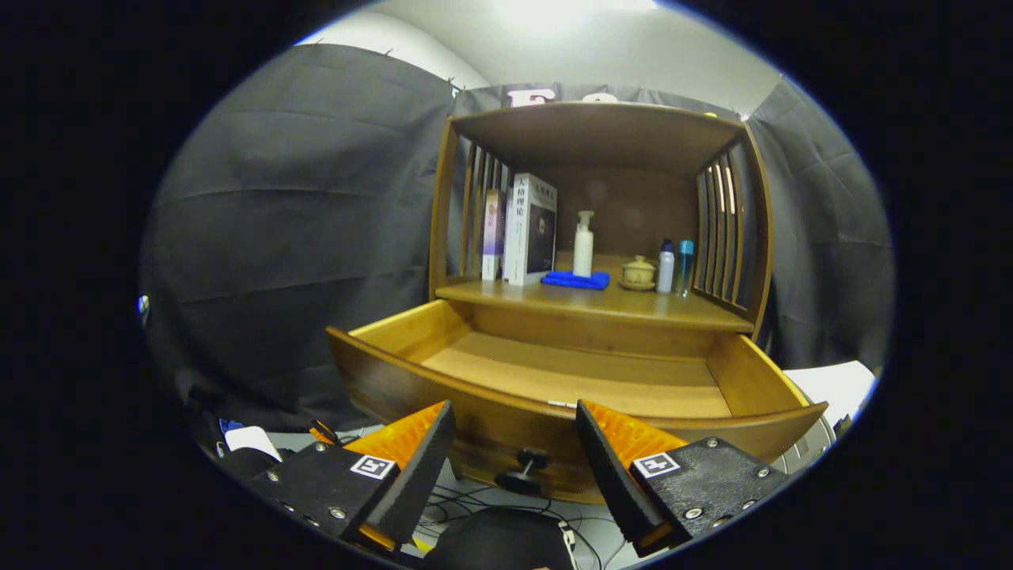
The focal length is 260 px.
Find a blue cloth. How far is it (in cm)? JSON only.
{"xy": [560, 278], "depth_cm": 55.9}
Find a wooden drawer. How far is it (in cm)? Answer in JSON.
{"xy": [511, 361], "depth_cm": 40.9}
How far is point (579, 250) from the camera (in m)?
0.576
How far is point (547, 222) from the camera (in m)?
0.585
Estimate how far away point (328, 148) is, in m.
0.603
